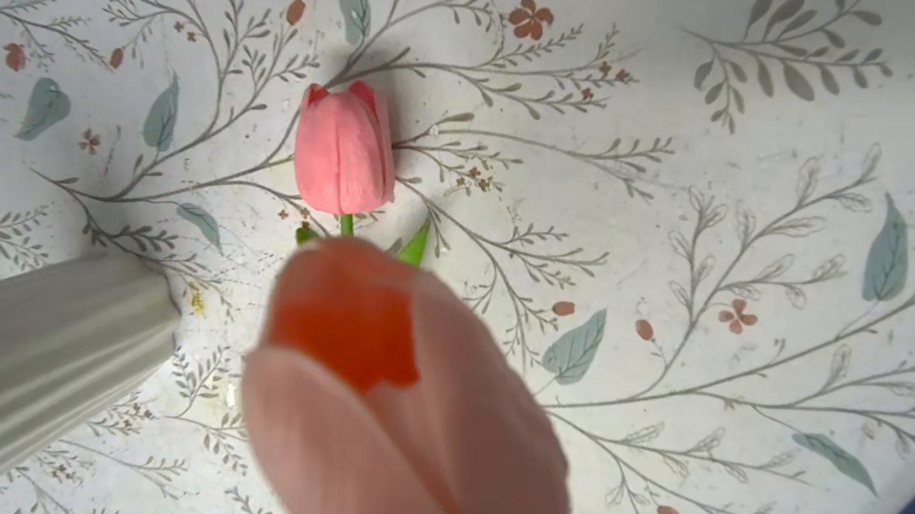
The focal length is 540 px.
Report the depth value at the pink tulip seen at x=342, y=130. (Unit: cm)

about 18.4 centimetres

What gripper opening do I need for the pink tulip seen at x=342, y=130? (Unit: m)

about 0.033 metres

